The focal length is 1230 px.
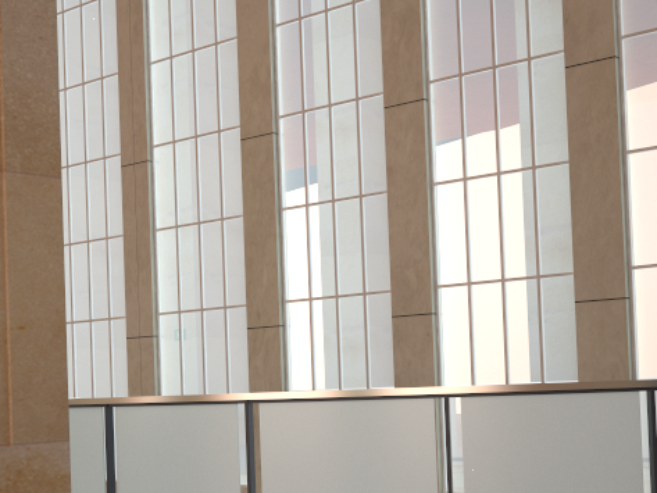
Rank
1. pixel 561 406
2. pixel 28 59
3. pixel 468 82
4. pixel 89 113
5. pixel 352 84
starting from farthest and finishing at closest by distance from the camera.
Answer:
pixel 89 113, pixel 352 84, pixel 468 82, pixel 561 406, pixel 28 59

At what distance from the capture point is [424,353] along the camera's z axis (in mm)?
20114

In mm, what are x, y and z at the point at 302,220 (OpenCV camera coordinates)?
(-481, -461, 22115)

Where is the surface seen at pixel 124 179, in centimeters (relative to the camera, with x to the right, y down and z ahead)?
(-415, -135, 2493)

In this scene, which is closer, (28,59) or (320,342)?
(28,59)

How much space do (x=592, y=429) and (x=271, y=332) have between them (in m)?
9.68

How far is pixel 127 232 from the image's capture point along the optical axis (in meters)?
24.8

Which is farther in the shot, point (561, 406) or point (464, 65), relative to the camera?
point (464, 65)

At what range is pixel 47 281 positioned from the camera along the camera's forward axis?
30.9 ft

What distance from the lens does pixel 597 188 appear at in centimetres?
1843

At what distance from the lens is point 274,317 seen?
72.8 feet

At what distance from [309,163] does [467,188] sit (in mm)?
3360

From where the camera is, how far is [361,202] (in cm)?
2126

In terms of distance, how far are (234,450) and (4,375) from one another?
18.7 feet

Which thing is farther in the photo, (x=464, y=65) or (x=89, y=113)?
(x=89, y=113)

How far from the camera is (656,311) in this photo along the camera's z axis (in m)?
17.9

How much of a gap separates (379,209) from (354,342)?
2.32m

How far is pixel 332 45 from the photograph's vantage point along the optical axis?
21.9 meters

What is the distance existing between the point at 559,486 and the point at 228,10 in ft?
43.4

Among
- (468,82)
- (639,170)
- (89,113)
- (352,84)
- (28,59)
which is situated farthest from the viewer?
(89,113)

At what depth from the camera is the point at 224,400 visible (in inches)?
571

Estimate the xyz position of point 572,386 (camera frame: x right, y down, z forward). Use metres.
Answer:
(2.61, 1.51, 13.33)

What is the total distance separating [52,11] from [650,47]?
35.8 feet
